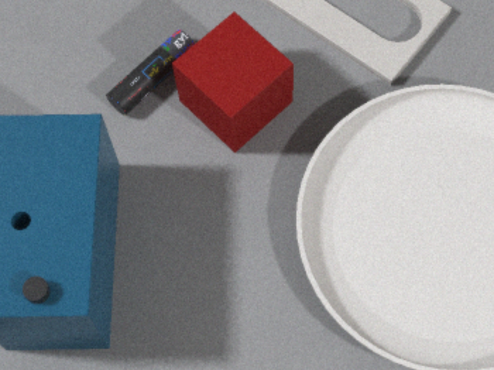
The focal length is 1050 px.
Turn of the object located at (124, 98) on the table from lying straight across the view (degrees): 47 deg
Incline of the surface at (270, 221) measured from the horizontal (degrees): 0 deg
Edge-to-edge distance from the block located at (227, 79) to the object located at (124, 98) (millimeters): 15 millimeters
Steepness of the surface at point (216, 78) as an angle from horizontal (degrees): 0 deg
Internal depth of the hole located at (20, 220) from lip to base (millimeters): 19 millimeters
